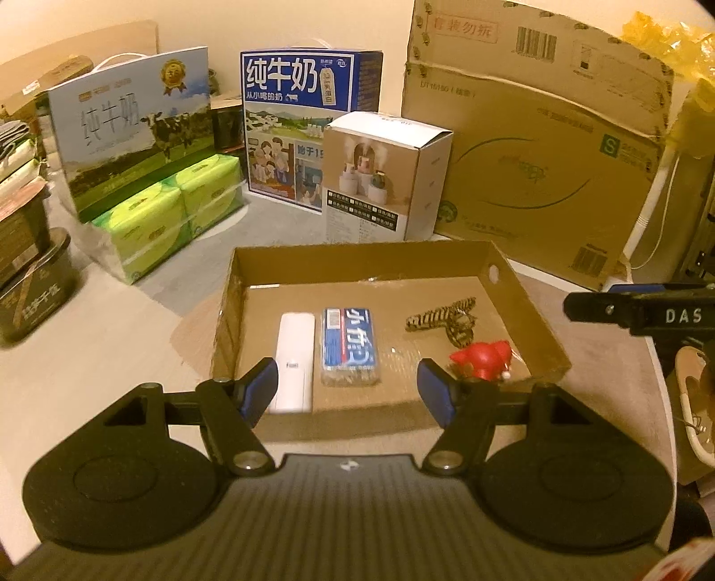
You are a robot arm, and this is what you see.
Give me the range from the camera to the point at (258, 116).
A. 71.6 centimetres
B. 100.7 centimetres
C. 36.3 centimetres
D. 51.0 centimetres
D.
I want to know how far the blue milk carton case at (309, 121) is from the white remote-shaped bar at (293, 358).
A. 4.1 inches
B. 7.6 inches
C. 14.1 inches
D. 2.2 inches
C.
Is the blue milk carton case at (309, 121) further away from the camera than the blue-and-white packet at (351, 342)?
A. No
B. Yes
B.
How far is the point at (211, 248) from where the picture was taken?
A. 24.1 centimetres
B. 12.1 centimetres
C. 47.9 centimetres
C.
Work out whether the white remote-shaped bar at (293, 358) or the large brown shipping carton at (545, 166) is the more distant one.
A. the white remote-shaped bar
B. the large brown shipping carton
B.
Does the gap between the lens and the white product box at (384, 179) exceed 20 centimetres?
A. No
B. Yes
B.
